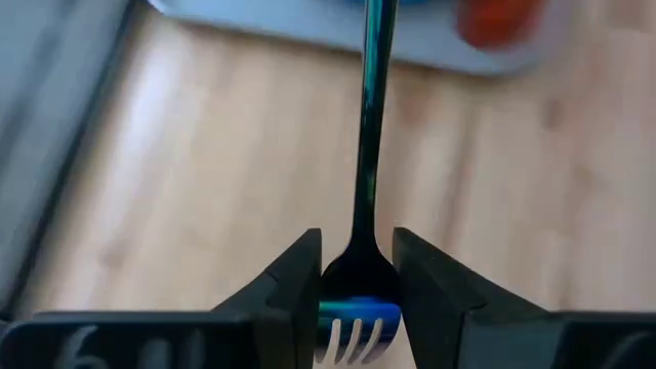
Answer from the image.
depth from camera for the spot at [253, 271]
Give it in meters.
approx. 0.318 meters

What's the camera's distance to the spot at [565, 26] in meters?
approx. 0.321 meters

Relative to the camera, is the spot at [175, 193] farther off than the spot at [69, 18]? Return a boolean.
false

What's the depth to the spot at [42, 203] in meters?
approx. 0.354 meters

What is the depth value of the spot at [437, 345] in meters?
approx. 0.071 meters

